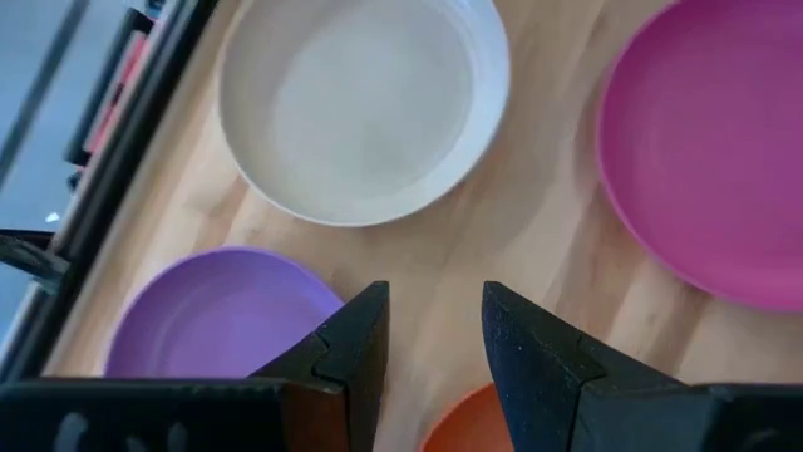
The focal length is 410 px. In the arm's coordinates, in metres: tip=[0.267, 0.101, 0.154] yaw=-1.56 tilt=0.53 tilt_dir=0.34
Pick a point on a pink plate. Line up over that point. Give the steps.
Pink plate: at (700, 124)
Going straight down, the gripper lands at: (466, 293)
Gap right in the picture ≈ 0.149 m
Gap up in the picture ≈ 0.104 m
Picture right, in the arm's axes = (cos(yaw), sin(yaw)) = (cos(-1.56), sin(-1.56)) = (0.011, -1.000)
Picture up, in the arm's axes = (-sin(yaw), cos(yaw)) = (1.000, 0.011)
Move = gap right · picture right + gap up · picture up = 0.149 · (0.011, -1.000) + 0.104 · (1.000, 0.011) = (0.106, -0.148) m
Target = tip + move = (0.267, 0.101) + (0.106, -0.148) = (0.373, -0.047) m
Distance to move = √(0.106² + (-0.148)²) = 0.182 m
Lined up before the move (within 0.02 m)? 0.182 ≥ 0.02, so no
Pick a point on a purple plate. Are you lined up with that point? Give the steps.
Purple plate: at (235, 303)
Going straight down, the gripper lands at: (466, 293)
Gap right in the picture ≈ -0.164 m
Gap up in the picture ≈ -0.007 m
Picture right, in the arm's axes = (cos(yaw), sin(yaw)) = (cos(-1.56), sin(-1.56)) = (0.011, -1.000)
Picture up, in the arm's axes = (-sin(yaw), cos(yaw)) = (1.000, 0.011)
Move = gap right · picture right + gap up · picture up = -0.164 · (0.011, -1.000) + (-0.007) · (1.000, 0.011) = (-0.009, 0.164) m
Target = tip + move = (0.267, 0.101) + (-0.009, 0.164) = (0.258, 0.265) m
Distance to move = √((-0.009)² + 0.164²) = 0.164 m
Lined up (within 0.02 m)? 0.164 ≥ 0.02, so no
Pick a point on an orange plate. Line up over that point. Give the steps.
Orange plate: at (469, 431)
Going straight down, the gripper lands at: (466, 293)
Gap right in the picture ≈ 0.000 m
Gap up in the picture ≈ -0.084 m
Picture right, in the arm's axes = (cos(yaw), sin(yaw)) = (cos(-1.56), sin(-1.56)) = (0.011, -1.000)
Picture up, in the arm's axes = (-sin(yaw), cos(yaw)) = (1.000, 0.011)
Move = gap right · picture right + gap up · picture up = 0.000 · (0.011, -1.000) + (-0.084) · (1.000, 0.011) = (-0.084, -0.001) m
Target = tip + move = (0.267, 0.101) + (-0.084, -0.001) = (0.183, 0.100) m
Distance to move = √((-0.084)² + (-0.001)²) = 0.084 m
Lined up before the move (within 0.02 m)? 0.084 ≥ 0.02, so no
